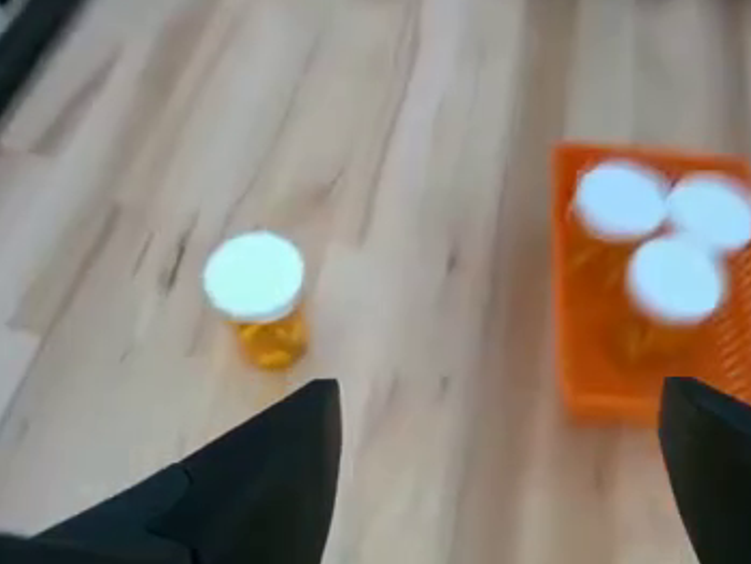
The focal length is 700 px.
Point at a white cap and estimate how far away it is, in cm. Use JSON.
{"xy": [254, 268], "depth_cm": 32.1}
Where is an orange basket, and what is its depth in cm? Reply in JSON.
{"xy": [743, 358], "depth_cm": 36.5}
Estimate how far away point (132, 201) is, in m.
0.419
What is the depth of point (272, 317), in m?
0.313
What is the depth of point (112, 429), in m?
0.345
